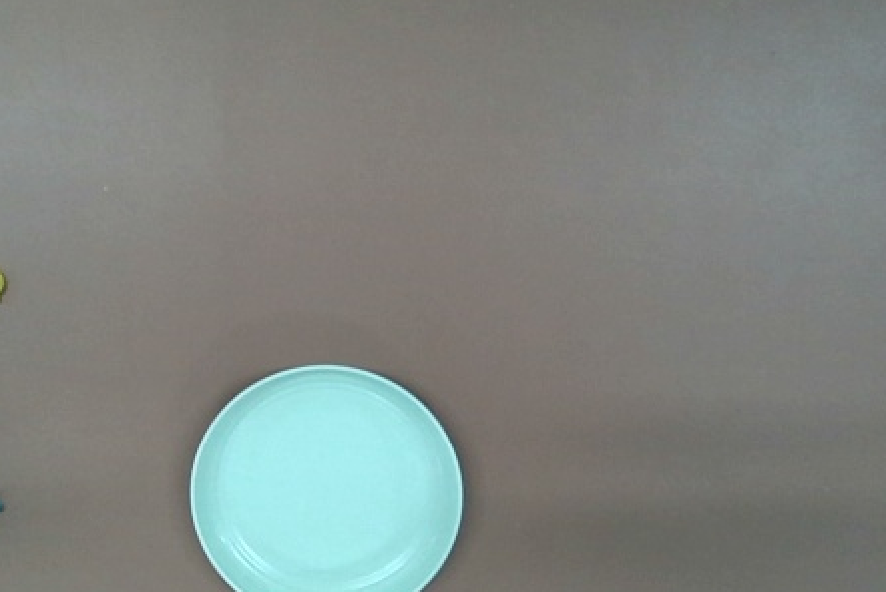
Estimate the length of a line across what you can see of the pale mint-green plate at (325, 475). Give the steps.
True size ≈ 19.8 cm
Opposite edges: (192, 495), (460, 495)
Apparent size = 460 − 192 = 268 px
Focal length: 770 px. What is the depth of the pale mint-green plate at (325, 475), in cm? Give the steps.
Distance = focal length × true size ÷ apparent size = 770 × 19.8 ÷ 268 = 56.9 cm
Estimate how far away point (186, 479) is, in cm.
59.1
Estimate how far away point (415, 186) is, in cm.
54.8
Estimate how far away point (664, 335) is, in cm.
55.9
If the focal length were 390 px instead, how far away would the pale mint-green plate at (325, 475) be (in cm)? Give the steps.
Distance = focal length × true size ÷ apparent size = 390 × 19.8 ÷ 268 = 28.8 cm
